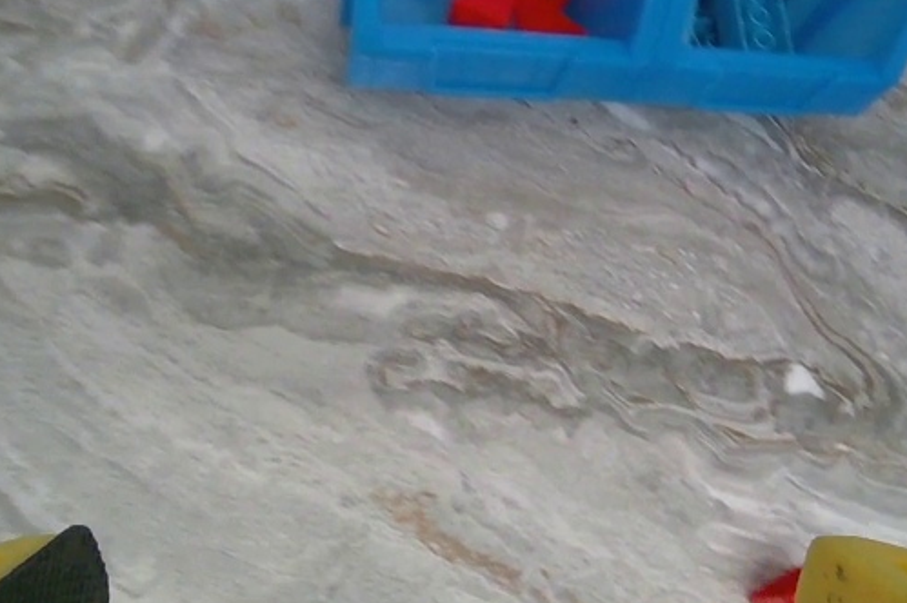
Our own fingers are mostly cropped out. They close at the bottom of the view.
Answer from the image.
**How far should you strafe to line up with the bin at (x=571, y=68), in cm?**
Probably 6.5 centimeters right.

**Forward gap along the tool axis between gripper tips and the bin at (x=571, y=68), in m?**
Around 0.310 meters to go.

